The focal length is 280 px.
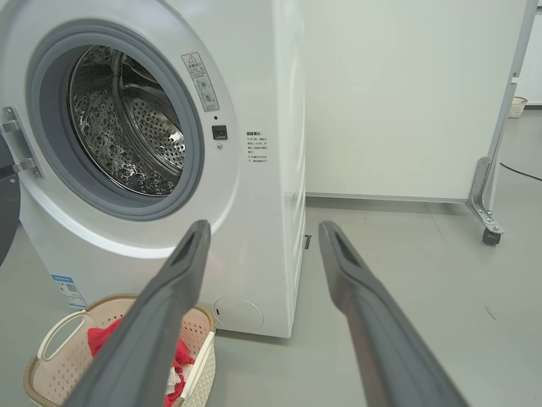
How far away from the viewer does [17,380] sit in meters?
0.495

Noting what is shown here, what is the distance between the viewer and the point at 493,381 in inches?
19.08

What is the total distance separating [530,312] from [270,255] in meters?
0.631

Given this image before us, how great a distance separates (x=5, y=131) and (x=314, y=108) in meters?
0.767

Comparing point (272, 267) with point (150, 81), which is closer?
point (272, 267)

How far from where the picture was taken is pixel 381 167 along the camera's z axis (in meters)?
0.950

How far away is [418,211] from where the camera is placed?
1.062 meters

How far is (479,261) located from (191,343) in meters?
0.798

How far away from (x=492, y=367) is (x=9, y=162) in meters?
0.957

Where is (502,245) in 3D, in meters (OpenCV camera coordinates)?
(0.699, 0.125, 0.849)

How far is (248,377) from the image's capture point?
0.511 meters

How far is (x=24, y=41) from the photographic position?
392 mm

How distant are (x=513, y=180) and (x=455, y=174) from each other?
0.575 m

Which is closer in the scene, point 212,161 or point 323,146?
point 212,161

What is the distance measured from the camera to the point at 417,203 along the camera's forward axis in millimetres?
1118

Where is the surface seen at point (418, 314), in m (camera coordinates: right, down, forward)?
(0.339, 0.255, 0.633)

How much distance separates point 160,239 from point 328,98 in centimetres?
66.0

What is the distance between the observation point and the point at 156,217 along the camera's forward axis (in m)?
0.481

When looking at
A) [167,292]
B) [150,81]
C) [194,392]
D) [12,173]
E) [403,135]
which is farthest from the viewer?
[403,135]

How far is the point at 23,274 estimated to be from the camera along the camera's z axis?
80.8 centimetres

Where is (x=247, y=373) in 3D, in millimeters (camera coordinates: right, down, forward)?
(-46, 335, 518)

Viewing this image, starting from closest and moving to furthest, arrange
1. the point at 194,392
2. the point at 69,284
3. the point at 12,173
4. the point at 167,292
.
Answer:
the point at 167,292 < the point at 194,392 < the point at 12,173 < the point at 69,284

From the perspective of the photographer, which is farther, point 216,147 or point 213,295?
point 213,295
